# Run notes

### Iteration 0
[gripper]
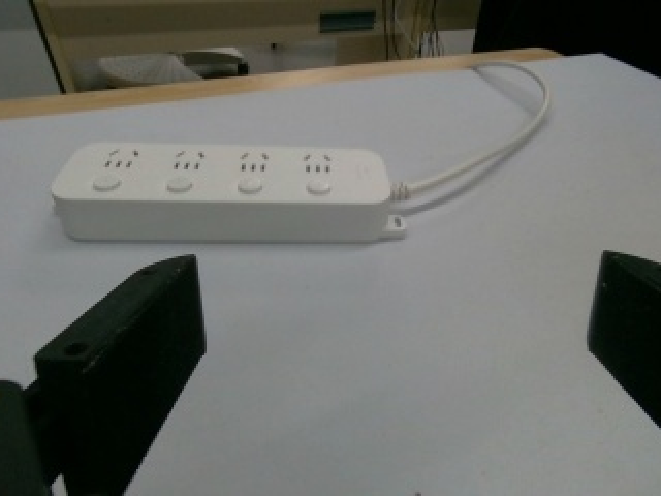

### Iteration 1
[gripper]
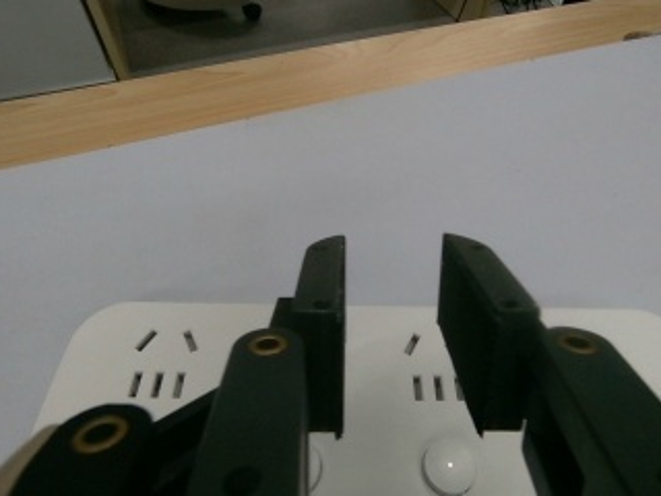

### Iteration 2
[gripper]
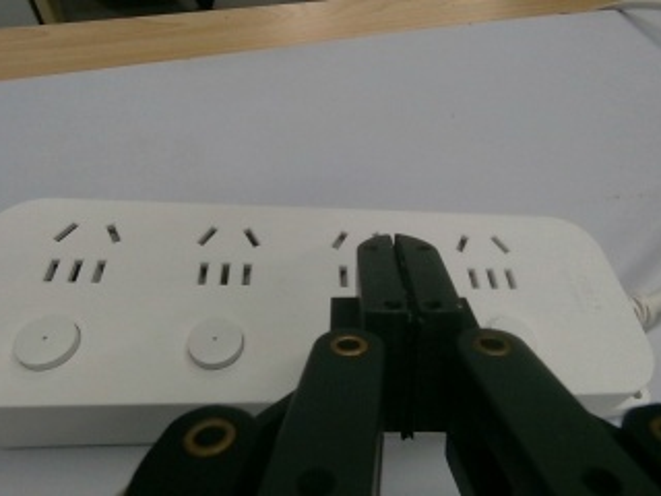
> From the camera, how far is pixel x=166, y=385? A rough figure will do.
0.11 m
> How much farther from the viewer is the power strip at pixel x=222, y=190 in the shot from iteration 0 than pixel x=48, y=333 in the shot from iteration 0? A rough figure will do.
0.05 m
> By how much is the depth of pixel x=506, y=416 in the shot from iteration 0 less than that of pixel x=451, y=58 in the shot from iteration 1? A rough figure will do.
0.14 m
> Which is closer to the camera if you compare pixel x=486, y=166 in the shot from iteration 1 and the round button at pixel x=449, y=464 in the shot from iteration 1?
the round button at pixel x=449, y=464 in the shot from iteration 1
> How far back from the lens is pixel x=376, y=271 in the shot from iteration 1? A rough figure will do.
0.20 m
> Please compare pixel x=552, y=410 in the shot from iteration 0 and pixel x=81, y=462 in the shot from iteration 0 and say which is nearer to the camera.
pixel x=81, y=462 in the shot from iteration 0
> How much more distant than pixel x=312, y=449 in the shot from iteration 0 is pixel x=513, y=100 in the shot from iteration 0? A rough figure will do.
0.30 m
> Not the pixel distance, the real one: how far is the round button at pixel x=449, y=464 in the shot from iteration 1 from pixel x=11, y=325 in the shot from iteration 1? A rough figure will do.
0.17 m
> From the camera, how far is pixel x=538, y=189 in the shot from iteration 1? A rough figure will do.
0.23 m
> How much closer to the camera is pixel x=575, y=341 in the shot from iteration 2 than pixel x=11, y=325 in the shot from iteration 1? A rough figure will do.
0.05 m
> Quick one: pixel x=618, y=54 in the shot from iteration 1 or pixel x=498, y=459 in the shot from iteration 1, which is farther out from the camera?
pixel x=618, y=54 in the shot from iteration 1
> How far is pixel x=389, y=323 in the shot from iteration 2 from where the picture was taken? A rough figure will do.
0.08 m
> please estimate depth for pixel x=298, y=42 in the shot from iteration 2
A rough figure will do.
0.32 m
